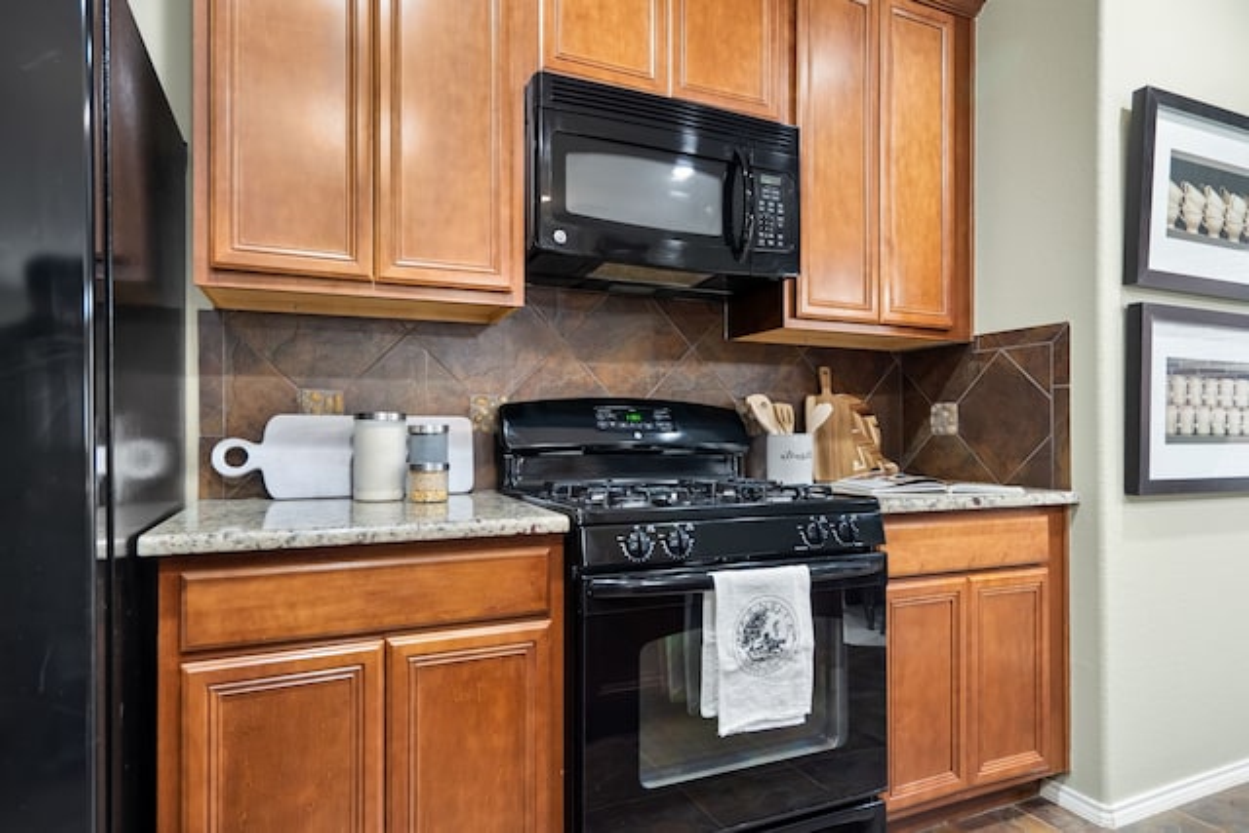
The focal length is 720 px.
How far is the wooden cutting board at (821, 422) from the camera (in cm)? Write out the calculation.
Opposite edges: (821, 365), (821, 481)
True span: about 38.5 cm
Apparent span = 481 - 365 = 116 px
Depth = focal length * true span / apparent span = 720 * 38.5 / 116 = 239.0 cm
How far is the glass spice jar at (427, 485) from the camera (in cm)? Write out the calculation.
Opposite edges: (406, 483), (448, 483)
True span: about 9.8 cm
Apparent span = 448 - 406 = 42 px
Depth = focal length * true span / apparent span = 720 * 9.8 / 42 = 168.0 cm
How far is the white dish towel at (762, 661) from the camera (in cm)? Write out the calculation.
Opposite edges: (759, 568), (767, 730)
True span: about 34.5 cm
Apparent span = sqrt((767 - 759)^2 + (730 - 568)^2) = 162 px
Depth = focal length * true span / apparent span = 720 * 34.5 / 162 = 153.3 cm
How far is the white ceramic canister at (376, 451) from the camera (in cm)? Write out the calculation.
Opposite edges: (379, 411), (379, 502)
True span: about 22.0 cm
Apparent span = 502 - 411 = 91 px
Depth = focal length * true span / apparent span = 720 * 22.0 / 91 = 174.1 cm
